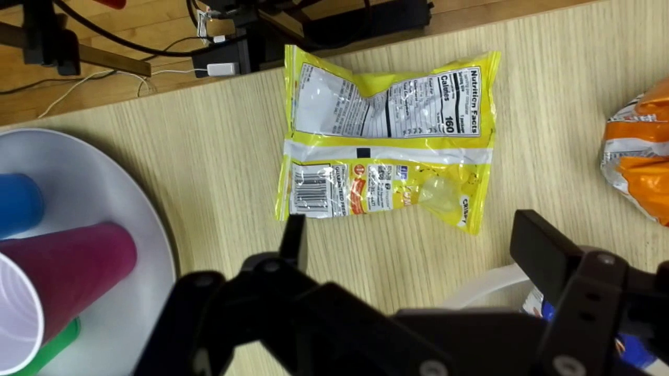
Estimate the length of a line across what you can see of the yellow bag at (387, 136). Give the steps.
Actual span: about 14.7 cm
Opposite edges: (288, 130), (493, 143)
Apparent span = sqrt((493 - 288)^2 + (143 - 130)^2) = 205 px
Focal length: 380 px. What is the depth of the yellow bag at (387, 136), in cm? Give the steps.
Depth = focal length * actual span / apparent span = 380 * 14.7 / 205 = 27.2 cm
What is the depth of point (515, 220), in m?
0.158
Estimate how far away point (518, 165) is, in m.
0.289
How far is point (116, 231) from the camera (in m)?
0.346
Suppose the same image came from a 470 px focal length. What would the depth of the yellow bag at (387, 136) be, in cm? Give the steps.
Depth = focal length * actual span / apparent span = 470 * 14.7 / 205 = 33.7 cm
